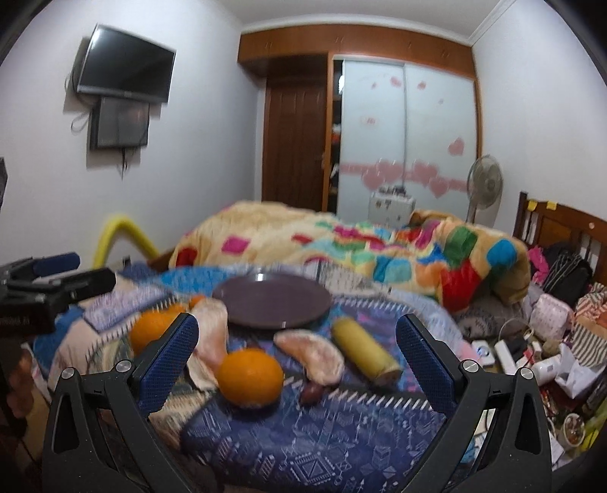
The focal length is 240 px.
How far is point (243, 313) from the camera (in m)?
0.34
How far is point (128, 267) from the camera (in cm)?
64.1
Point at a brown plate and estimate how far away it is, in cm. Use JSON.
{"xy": [272, 300], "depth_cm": 38.9}
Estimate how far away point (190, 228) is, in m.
1.82
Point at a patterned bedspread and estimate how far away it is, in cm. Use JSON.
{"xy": [441, 257], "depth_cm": 67.5}
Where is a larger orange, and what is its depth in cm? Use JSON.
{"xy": [249, 377], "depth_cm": 17.6}
